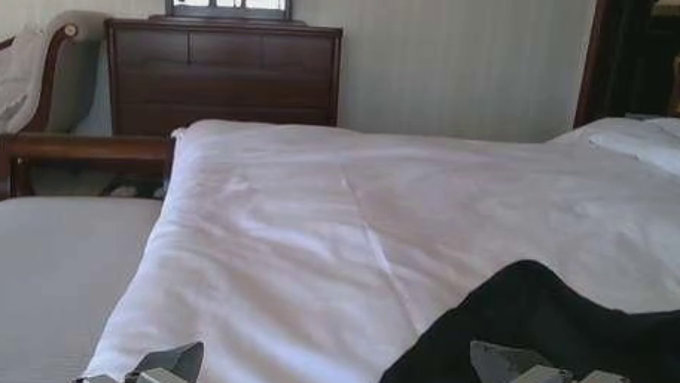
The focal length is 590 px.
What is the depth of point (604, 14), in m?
3.307
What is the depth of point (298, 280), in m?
0.666
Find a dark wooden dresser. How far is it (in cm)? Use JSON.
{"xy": [179, 70], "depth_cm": 287.0}
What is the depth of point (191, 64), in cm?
286.9
